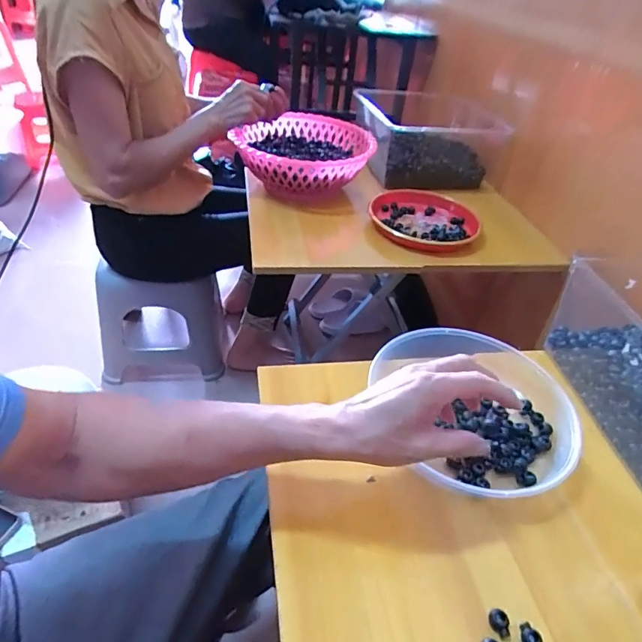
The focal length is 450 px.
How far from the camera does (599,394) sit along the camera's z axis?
21.40 inches

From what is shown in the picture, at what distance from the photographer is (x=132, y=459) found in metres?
0.357

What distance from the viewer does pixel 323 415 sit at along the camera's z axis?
36.2 centimetres

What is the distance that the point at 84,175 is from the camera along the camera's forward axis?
826mm

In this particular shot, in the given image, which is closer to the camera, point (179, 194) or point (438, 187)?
point (179, 194)

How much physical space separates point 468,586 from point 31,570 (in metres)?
0.440

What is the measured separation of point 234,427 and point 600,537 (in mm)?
371

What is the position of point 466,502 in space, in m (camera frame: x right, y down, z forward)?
(0.146, 0.183, 0.455)

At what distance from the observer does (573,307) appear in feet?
1.997

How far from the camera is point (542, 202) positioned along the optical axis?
137.9 cm

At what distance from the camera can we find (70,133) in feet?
2.537

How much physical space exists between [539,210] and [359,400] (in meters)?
1.295

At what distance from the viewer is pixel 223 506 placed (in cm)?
57.3

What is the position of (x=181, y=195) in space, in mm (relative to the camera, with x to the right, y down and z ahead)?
(-286, -258, 926)

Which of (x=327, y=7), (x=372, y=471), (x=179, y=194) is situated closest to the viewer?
(x=372, y=471)

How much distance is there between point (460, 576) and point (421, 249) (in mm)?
575

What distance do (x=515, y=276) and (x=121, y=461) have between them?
1.241m

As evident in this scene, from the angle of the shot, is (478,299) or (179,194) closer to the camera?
(179,194)

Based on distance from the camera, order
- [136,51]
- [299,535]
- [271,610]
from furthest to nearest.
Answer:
1. [271,610]
2. [136,51]
3. [299,535]

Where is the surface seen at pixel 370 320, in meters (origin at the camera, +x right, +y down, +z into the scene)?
(0.148, -0.001, 1.355)

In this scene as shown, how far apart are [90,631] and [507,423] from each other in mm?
474

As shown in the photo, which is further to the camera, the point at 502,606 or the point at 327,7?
the point at 327,7

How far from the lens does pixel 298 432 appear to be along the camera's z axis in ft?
1.155
